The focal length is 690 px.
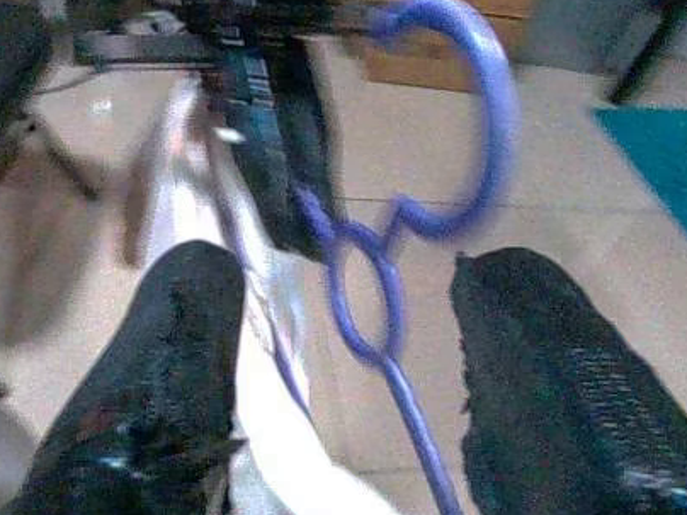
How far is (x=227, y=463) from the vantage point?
0.240 feet

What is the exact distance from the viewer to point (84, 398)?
68mm

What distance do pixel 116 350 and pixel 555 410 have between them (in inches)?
1.83

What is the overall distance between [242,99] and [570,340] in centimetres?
14.3

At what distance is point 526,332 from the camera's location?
7.7 centimetres

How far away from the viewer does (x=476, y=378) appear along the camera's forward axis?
9.0 cm

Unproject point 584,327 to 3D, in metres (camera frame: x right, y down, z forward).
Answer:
(0.026, 0.008, 0.077)

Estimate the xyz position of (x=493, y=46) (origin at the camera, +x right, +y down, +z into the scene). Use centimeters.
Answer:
(2.5, -3.6, 11.6)

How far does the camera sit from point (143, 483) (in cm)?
6.2

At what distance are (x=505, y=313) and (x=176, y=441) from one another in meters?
0.041

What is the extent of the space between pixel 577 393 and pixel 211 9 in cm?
16.7

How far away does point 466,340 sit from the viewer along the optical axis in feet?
0.315

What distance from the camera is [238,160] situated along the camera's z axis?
0.655 feet

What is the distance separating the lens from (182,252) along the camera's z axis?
0.093 metres

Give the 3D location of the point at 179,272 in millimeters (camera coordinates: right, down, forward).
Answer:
(-21, 2, 86)

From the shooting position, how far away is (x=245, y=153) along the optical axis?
0.195 metres
